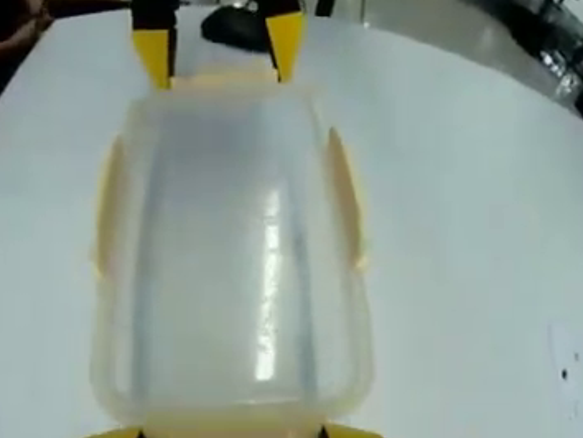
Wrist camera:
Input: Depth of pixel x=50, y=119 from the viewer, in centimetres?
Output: 26.7 centimetres
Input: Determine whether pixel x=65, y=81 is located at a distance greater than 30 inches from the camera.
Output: no
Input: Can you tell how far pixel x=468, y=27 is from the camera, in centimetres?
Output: 283.2 centimetres
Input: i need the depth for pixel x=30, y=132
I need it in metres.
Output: 0.255 metres
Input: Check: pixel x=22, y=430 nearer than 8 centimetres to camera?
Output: no
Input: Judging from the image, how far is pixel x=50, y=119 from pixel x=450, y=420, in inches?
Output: 16.8 inches
